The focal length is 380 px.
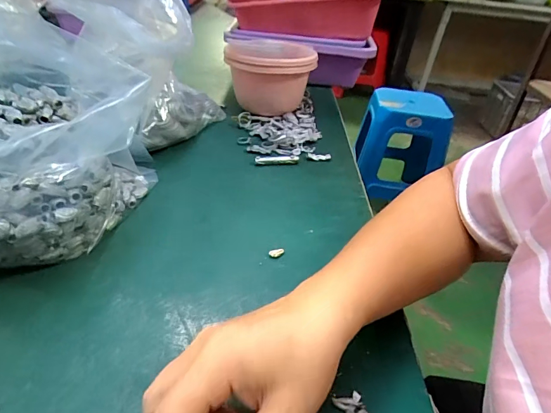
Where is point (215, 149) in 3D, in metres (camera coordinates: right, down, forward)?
(-0.085, -0.081, 0.546)

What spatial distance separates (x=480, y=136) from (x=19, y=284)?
9.118 feet

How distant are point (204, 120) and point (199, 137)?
0.100 feet

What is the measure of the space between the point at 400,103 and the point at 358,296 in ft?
4.184

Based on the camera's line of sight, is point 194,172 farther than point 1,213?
Yes

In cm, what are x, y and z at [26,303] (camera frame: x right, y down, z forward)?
(-20.1, 7.9, 31.1)

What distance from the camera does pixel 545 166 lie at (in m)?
0.231

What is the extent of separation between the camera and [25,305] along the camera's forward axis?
1.013 feet

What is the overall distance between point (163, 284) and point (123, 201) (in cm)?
12.5

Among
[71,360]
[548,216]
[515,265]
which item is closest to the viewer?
[548,216]

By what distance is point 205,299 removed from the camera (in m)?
0.328

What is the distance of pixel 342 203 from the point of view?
0.466 meters

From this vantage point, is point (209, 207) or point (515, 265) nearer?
point (515, 265)

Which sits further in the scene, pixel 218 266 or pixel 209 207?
pixel 209 207

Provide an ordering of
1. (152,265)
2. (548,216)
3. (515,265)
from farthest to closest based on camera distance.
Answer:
(152,265) → (515,265) → (548,216)

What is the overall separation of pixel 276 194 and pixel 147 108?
0.193 m

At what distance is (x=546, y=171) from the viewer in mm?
231

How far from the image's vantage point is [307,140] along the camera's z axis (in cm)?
57.6

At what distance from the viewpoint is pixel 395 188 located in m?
1.567

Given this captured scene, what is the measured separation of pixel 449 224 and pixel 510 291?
6.5 centimetres

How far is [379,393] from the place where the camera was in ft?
0.883

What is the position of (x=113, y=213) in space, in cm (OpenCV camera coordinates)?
(-16.7, 0.7, 39.6)

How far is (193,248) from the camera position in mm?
380
